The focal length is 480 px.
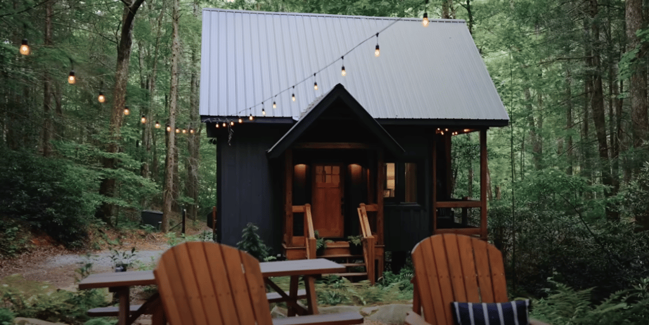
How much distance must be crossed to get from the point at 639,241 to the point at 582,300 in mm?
4161

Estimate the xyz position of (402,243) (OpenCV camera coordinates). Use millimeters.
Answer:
(1892, 1960, 11578)

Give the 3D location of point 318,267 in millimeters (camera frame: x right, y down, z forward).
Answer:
(-57, 993, 4523)

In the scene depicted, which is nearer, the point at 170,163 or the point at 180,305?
the point at 180,305

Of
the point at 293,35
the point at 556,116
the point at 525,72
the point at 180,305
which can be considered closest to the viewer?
the point at 180,305

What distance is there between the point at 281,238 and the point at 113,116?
7743mm

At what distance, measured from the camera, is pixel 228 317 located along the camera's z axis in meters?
3.07

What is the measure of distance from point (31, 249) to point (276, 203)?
19.6 ft

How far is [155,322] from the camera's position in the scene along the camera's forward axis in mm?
3953

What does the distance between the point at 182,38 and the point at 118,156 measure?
10.5 meters

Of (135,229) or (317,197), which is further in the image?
(135,229)

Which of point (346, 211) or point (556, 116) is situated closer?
point (346, 211)

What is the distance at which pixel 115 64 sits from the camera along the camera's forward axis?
19.6 meters

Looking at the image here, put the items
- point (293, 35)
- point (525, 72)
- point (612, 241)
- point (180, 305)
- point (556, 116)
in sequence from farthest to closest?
1. point (556, 116)
2. point (525, 72)
3. point (293, 35)
4. point (612, 241)
5. point (180, 305)

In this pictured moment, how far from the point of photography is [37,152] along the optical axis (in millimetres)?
15172

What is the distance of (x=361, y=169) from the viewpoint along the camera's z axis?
37.6 feet

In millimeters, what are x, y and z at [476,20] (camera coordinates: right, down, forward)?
(6307, -5898, 19906)

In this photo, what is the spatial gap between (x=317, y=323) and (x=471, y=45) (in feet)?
37.9

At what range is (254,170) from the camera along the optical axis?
36.6 ft

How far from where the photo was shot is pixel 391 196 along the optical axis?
1213cm

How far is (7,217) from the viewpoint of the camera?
471 inches

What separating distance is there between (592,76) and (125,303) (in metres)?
16.4

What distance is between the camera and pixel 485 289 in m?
3.67
